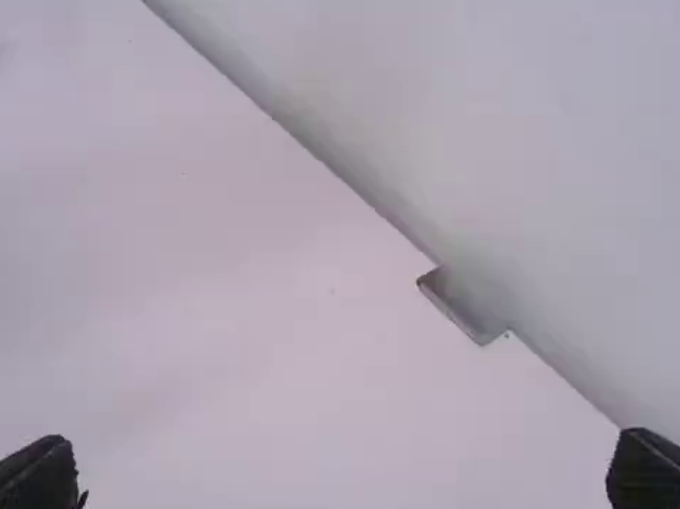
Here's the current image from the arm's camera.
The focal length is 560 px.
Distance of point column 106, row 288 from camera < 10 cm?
no
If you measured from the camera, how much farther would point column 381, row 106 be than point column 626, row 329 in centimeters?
9.2
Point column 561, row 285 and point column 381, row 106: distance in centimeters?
18.9
